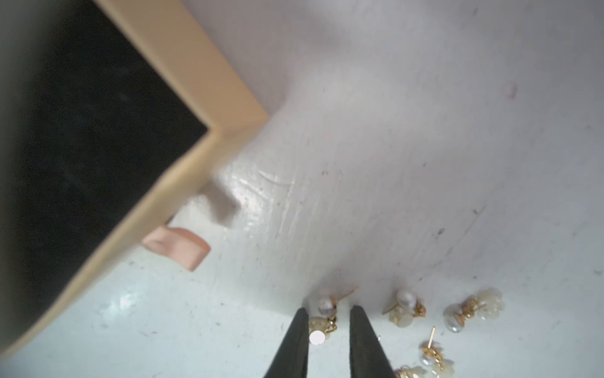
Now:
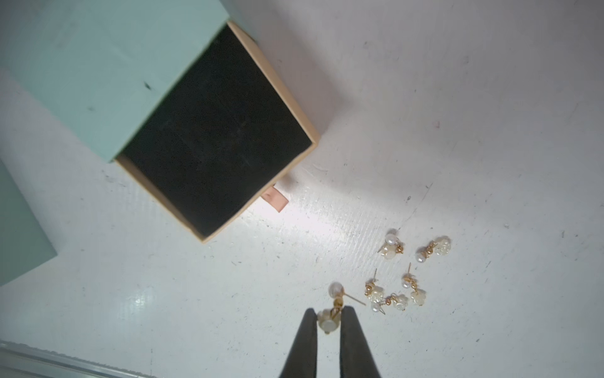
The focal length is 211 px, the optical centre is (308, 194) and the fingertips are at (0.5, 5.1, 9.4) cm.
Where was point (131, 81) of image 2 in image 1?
out of view
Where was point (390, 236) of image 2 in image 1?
[405, 292]
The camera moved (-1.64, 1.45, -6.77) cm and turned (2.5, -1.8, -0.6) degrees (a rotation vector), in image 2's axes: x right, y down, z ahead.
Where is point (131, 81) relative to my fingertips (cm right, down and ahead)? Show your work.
In image 1: out of view, so can't triangulate
Depth ≈ 9.4 cm
Right of the camera ≈ -7.9 cm
Down from the camera ≈ -4.6 cm
From the fingertips = (right, down, depth) - fingertips = (-7.9, -4.6, 9.4) - (0.5, 5.1, 9.4) = (-8.4, -9.7, 0.0) cm
Between the fingers? no
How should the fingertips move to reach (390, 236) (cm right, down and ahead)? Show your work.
In image 1: (405, 292)
Lens distortion: small
With the camera's turn undone = (405, 292) rotated by (-2.5, 1.8, 0.6) degrees = (414, 306)
Shift in y = 306 - 236 = 70 px
Pixels from centre = 306 - 194 = 112 px
Depth = (focal length * move down - pixels from centre * move ahead) / shift = (211 * 1.45 - 112 * (-6.77)) / 70 = (305.95 - (-758.24)) / 70 = 1064.19 / 70 = 15.2 cm
Right of the camera ≈ 5.8 cm
Down from the camera ≈ 2.8 cm
From the fingertips = (right, down, depth) - fingertips = (5.8, 2.8, 15.2) - (0.5, 5.1, 9.4) = (5.3, -2.3, 5.8) cm
Between the fingers? no
